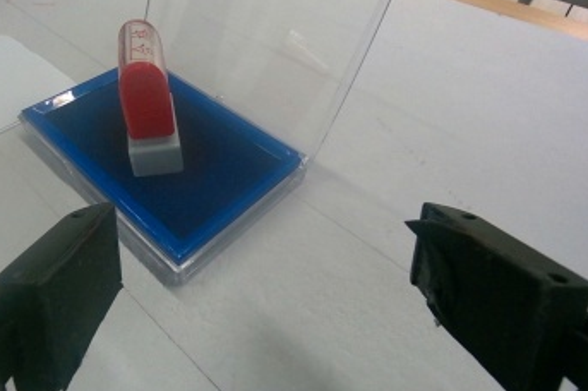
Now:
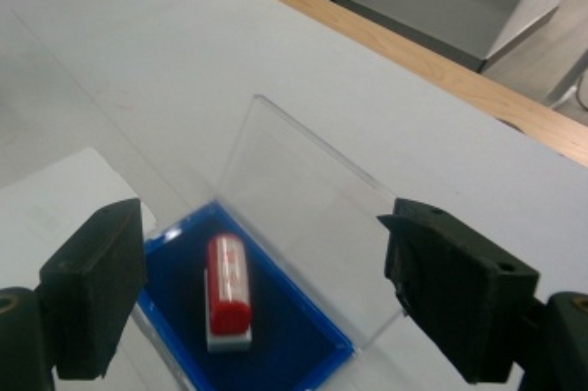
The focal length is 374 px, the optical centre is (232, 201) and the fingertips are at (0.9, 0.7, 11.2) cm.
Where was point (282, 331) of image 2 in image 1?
[219, 154]
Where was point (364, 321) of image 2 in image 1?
[311, 136]
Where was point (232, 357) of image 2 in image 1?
[162, 179]
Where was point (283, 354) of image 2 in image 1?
[222, 172]
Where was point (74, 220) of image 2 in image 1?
out of view
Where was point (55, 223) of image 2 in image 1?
out of view
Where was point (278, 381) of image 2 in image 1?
[217, 195]
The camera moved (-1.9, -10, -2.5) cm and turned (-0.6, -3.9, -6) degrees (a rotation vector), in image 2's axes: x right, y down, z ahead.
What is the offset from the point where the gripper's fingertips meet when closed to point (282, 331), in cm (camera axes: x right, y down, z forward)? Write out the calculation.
Match in image 1: (219, 154)
Lens distortion: small
Without the rotation = (219, 154) rotated by (0.6, 3.9, 6) degrees = (250, 150)
Disparity in y = 150 - 331 = -181 px
Pixels from centre = 150 - 201 = -51 px
Depth = (focal length × move down - pixels from centre × move ahead) / disparity = (374 × (-10) - (-51) × (-2.5)) / (-181) = (-3740 - 127.5) / (-181) = -3867.5 / (-181) = 21.4 cm
Right of the camera = (x - centre x) × depth / focal length = (282 - 232) × 21.4 / 374 = 2.9 cm
Down from the camera = (y - centre y) × depth / focal length = (331 - 201) × 21.4 / 374 = 7.4 cm
Offset = (right, down, depth) - fingertips = (2.9, 7.4, 21.4) - (0.9, 0.7, 11.2) = (2.0, 6.7, 10.2) cm
Would the fingertips close on that exact spot? no
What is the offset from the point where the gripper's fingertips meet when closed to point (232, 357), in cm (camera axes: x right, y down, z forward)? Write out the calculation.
Match in image 1: (162, 179)
Lens distortion: small
Without the rotation = (162, 179) rotated by (0.6, 3.9, 6) degrees = (191, 170)
Disparity in y = 170 - 357 = -187 px
Pixels from centre = 170 - 201 = -31 px
Depth = (focal length × move down - pixels from centre × move ahead) / disparity = (374 × (-10) - (-31) × (-2.5)) / (-187) = (-3740 - 77.5) / (-187) = -3817.5 / (-187) = 20.4 cm
Right of the camera = (x - centre x) × depth / focal length = (232 - 232) × 20.4 / 374 = 0.0 cm
Down from the camera = (y - centre y) × depth / focal length = (357 - 201) × 20.4 / 374 = 8.5 cm
Offset = (right, down, depth) - fingertips = (0.0, 8.5, 20.4) - (0.9, 0.7, 11.2) = (-0.9, 7.8, 9.2) cm
Would the fingertips close on that exact spot? no
